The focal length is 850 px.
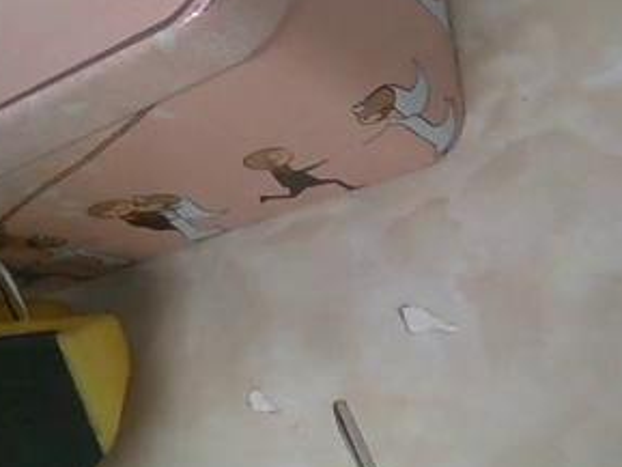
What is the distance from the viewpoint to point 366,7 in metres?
0.173

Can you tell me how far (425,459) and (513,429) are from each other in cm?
2.3

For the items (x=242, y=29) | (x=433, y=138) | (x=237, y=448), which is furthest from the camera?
(x=237, y=448)

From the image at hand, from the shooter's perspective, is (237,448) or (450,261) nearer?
(450,261)

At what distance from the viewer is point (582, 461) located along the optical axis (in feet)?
0.563

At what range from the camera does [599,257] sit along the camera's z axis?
180 mm

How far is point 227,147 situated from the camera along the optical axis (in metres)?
0.192

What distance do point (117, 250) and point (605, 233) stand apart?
0.140 m

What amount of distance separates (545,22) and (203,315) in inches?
4.86

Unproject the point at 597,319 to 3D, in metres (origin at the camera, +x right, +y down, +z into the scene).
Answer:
(0.062, 0.019, 0.177)

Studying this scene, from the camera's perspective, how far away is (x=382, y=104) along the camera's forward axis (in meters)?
0.185

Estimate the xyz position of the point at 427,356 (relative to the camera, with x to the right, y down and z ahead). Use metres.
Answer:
(0.028, 0.029, 0.200)

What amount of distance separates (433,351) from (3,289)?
0.383 ft

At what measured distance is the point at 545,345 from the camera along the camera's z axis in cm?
18.3

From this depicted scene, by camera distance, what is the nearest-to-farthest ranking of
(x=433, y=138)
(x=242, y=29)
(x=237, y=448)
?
(x=242, y=29) → (x=433, y=138) → (x=237, y=448)

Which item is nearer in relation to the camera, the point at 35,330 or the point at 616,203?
the point at 616,203

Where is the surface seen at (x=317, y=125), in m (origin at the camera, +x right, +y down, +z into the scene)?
(0.002, -0.023, 0.187)

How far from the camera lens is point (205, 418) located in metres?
0.238

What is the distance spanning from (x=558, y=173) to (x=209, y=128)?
0.079 meters

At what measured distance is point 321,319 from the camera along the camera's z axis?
222 mm

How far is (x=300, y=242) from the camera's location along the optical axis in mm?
233

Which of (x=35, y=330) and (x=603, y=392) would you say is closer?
(x=603, y=392)

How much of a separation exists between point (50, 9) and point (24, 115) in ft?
0.068
